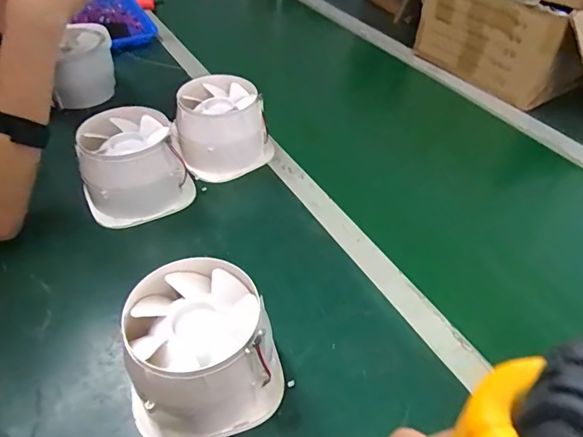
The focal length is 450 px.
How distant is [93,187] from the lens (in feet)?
1.842

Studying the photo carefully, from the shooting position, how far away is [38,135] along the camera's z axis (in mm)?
525

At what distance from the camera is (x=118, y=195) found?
0.572 meters

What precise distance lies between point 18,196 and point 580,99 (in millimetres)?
927

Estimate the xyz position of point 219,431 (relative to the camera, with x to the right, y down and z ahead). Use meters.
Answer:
(-0.063, 0.186, 0.395)

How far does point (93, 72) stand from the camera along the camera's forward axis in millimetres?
802

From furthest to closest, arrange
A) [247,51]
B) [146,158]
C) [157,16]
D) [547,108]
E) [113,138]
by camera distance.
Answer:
[247,51]
[157,16]
[547,108]
[113,138]
[146,158]

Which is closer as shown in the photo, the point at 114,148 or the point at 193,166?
the point at 114,148

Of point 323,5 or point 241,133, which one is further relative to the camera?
point 323,5

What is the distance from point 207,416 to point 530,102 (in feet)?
2.490

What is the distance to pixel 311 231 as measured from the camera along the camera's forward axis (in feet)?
1.896

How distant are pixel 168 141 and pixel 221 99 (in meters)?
0.136

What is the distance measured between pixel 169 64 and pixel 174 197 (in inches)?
23.44

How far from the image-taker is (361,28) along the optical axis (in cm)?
102.4

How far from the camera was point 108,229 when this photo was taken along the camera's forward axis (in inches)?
23.23

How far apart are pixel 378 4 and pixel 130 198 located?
36.70 inches

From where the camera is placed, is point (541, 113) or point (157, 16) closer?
point (541, 113)

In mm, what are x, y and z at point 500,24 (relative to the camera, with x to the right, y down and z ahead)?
(364, -339, 779)

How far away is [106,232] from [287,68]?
1.254 m

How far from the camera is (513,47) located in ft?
2.577

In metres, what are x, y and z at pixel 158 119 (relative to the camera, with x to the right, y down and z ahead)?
(-0.183, -0.136, 0.620)

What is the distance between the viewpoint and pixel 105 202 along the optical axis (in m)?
0.577

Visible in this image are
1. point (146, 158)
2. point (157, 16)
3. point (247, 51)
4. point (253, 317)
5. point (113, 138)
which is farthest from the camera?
point (247, 51)
